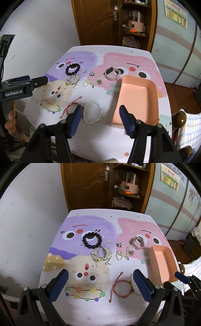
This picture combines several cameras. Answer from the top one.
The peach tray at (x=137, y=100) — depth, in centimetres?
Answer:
24.4 centimetres.
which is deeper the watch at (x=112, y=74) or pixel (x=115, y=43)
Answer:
Pixel (x=115, y=43) lies farther out.
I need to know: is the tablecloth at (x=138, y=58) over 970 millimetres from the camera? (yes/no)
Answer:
No
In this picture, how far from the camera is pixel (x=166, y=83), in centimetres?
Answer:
106.3 centimetres.
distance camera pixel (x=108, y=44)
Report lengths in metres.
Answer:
I'd say 1.458 metres.
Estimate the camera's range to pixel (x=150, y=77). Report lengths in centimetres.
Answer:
Looks like 30.7 centimetres.
